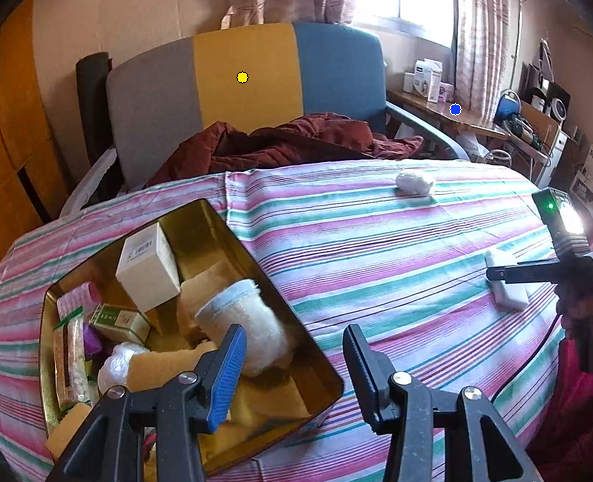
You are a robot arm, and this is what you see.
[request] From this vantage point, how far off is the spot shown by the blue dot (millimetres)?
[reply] The spot shown by the blue dot sits about 1003 millimetres away.
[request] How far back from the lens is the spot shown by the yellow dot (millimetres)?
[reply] Close to 757 millimetres.
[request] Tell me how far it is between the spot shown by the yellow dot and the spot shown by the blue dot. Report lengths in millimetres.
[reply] Estimated: 1060 millimetres.
